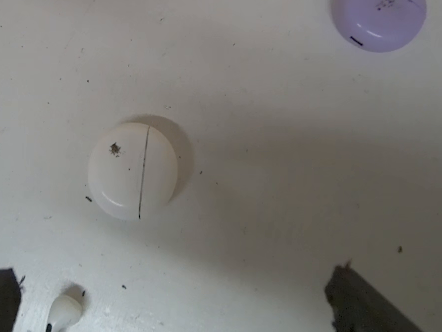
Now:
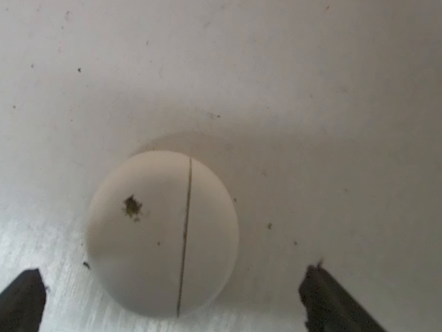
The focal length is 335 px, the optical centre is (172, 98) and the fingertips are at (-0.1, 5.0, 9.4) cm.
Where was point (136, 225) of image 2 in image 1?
[116, 159]
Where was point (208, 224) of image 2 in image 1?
[158, 161]
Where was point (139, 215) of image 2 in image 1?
[119, 153]
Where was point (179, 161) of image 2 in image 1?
[143, 126]
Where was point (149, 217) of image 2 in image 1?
[124, 154]
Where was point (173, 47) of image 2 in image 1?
[144, 67]
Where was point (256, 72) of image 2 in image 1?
[193, 81]
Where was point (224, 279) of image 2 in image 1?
[168, 196]
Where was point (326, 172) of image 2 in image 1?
[234, 139]
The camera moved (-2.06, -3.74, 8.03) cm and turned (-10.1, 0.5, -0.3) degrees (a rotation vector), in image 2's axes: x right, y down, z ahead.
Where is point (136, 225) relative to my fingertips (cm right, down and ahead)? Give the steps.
Same point in image 1: (116, 159)
Lens distortion: small
Corrected for the turn = (116, 159) rotated by (10.1, -0.5, 0.3) degrees = (114, 99)
Parallax in y = 99 - 225 = -126 px
Pixels from centre = 99 - 98 = 1 px
Depth = (focal length × move down - pixels from centre × move ahead) / parallax = (335 × (-3.74) - 1 × 8.03) / (-126) = (-1252.9 - 8.03) / (-126) = -1260.93 / (-126) = 10.0 cm
Right of the camera ≈ -1.1 cm
Down from the camera ≈ 3.5 cm
Offset = (right, down, depth) - fingertips = (-1.1, 3.5, 10.0) - (-0.1, 5.0, 9.4) = (-1.0, -1.5, 0.6) cm
Would closing now pinch that exact spot? maybe
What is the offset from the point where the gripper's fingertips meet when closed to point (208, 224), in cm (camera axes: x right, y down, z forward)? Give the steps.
Same point in image 1: (158, 161)
Lens distortion: small
Corrected for the turn = (158, 161) rotated by (10.1, -0.5, 0.3) degrees = (155, 101)
Parallax in y = 101 - 224 = -123 px
Pixels from centre = 101 - 98 = 3 px
Depth = (focal length × move down - pixels from centre × move ahead) / parallax = (335 × (-3.74) - 3 × 8.03) / (-123) = (-1252.9 - 24.09) / (-123) = -1276.99 / (-123) = 10.4 cm
Right of the camera ≈ 1.1 cm
Down from the camera ≈ 3.6 cm
Offset = (right, down, depth) - fingertips = (1.1, 3.6, 10.4) - (-0.1, 5.0, 9.4) = (1.2, -1.4, 1.0) cm
Would closing now pinch that exact spot? maybe
